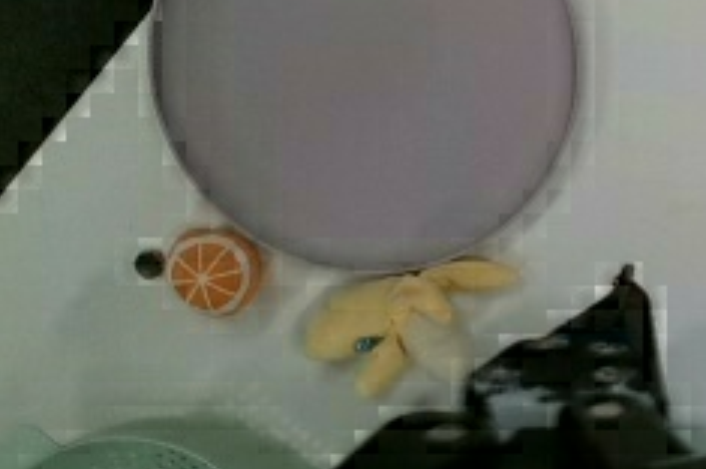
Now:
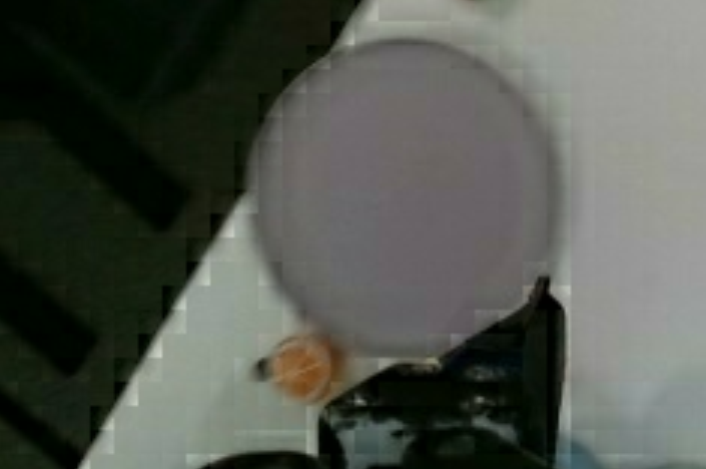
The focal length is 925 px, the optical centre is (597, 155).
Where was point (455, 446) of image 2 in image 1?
on the gripper
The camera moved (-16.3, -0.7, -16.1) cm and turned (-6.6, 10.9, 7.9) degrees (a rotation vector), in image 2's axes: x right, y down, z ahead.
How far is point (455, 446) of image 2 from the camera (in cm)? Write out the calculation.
Same point in image 1: it moves with the camera, so can't triangulate
Depth: about 10.0 cm
